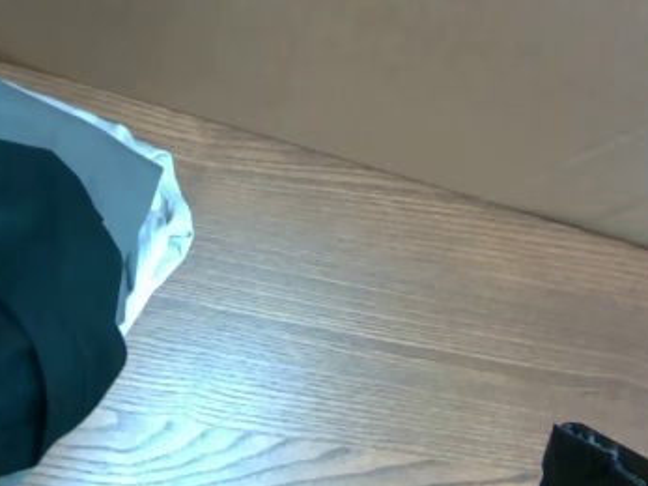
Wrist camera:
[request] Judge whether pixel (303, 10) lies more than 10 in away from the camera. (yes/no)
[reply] yes
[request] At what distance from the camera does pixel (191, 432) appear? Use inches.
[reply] 17.5 in
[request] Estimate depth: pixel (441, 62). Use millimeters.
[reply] 423 mm
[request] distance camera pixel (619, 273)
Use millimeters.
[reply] 696 mm
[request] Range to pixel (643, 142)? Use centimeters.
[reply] 51.0 cm
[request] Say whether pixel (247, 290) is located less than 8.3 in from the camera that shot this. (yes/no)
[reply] no
